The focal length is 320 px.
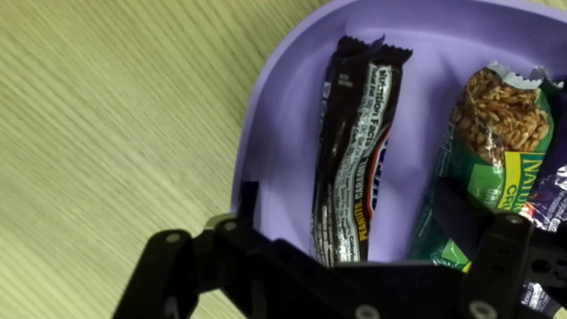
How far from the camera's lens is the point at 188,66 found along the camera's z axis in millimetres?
156

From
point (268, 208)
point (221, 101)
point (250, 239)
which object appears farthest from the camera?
point (268, 208)

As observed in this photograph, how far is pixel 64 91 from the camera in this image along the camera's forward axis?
0.157 m

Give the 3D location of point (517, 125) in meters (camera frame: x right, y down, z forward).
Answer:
(0.095, -0.013, 0.134)

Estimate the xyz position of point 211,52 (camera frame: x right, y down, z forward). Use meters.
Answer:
(-0.035, -0.049, 0.154)

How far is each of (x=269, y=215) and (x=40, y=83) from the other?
131 mm

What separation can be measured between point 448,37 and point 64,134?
196mm

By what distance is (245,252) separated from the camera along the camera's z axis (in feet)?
0.319

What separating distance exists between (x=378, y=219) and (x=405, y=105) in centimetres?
6.7

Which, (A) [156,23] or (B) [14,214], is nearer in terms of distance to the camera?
(A) [156,23]

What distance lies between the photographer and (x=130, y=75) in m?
0.156

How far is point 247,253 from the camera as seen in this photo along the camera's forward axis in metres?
0.096

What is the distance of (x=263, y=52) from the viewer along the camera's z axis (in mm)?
155

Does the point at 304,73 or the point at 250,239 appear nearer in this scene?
the point at 250,239

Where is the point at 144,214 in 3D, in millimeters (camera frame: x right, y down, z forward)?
(-80, 33, 183)

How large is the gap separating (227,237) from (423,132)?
11.8 centimetres

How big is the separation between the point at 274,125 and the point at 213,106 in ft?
0.105

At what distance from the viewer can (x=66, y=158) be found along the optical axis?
0.169m

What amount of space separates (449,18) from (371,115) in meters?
0.060

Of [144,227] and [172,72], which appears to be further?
[144,227]

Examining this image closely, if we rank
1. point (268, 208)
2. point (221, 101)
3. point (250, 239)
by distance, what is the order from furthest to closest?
point (268, 208) → point (221, 101) → point (250, 239)

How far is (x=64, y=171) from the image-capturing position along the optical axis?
6.75 inches

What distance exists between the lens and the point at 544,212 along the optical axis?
146mm
